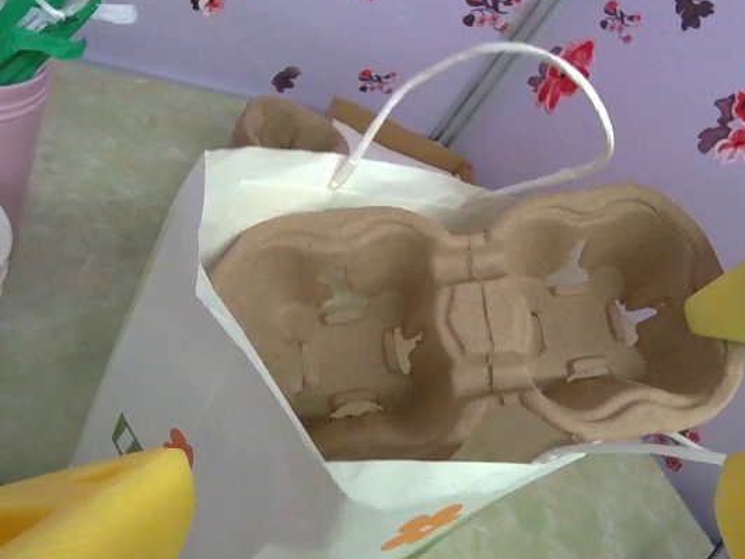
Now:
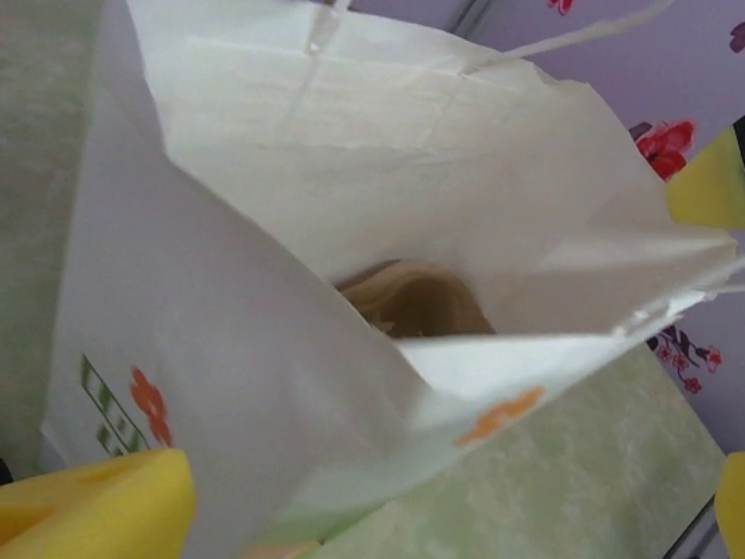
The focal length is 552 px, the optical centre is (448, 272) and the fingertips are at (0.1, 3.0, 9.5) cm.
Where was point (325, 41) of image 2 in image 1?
[343, 180]
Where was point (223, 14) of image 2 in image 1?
[269, 165]
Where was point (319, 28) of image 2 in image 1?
[339, 171]
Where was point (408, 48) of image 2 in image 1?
[412, 186]
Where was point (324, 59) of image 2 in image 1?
[342, 192]
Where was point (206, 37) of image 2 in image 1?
[254, 180]
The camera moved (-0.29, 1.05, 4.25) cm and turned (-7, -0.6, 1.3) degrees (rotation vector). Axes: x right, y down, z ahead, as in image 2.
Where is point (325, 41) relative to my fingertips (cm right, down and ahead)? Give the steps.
Match in image 1: (343, 180)
Lens distortion: small
Without the rotation = (343, 180) rotated by (7, 0.6, -1.3) degrees = (343, 112)
Parallax in y = 112 - 41 = 71 px
Pixels from centre = 112 - 272 = -160 px
Depth = (focal length * move down - pixels from centre * move ahead) / parallax = (552 * 1.05 - (-160) * 4.25) / 71 = (579.6 - (-680)) / 71 = 1259.6 / 71 = 17.7 cm
Right of the camera = (x - centre x) * depth / focal length = (325 - 448) * 17.7 / 552 = -3.9 cm
Down from the camera = (y - centre y) * depth / focal length = (41 - 272) * 17.7 / 552 = -7.4 cm
Offset = (right, down, depth) - fingertips = (-3.9, -7.4, 17.7) - (0.1, 3.0, 9.5) = (-4.0, -10.4, 8.2) cm
Between the fingers? no
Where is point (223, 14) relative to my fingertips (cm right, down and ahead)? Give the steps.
Match in image 1: (269, 165)
Lens distortion: small
Without the rotation = (269, 165) rotated by (7, 0.6, -1.3) degrees = (267, 98)
Parallax in y = 98 - 14 = 84 px
Pixels from centre = 98 - 272 = -174 px
Depth = (focal length * move down - pixels from centre * move ahead) / parallax = (552 * 1.05 - (-174) * 4.25) / 84 = (579.6 - (-739.5)) / 84 = 1319.1 / 84 = 15.7 cm
Right of the camera = (x - centre x) * depth / focal length = (223 - 448) * 15.7 / 552 = -6.4 cm
Down from the camera = (y - centre y) * depth / focal length = (14 - 272) * 15.7 / 552 = -7.3 cm
Offset = (right, down, depth) - fingertips = (-6.4, -7.3, 15.7) - (0.1, 3.0, 9.5) = (-6.5, -10.3, 6.2) cm
Between the fingers? no
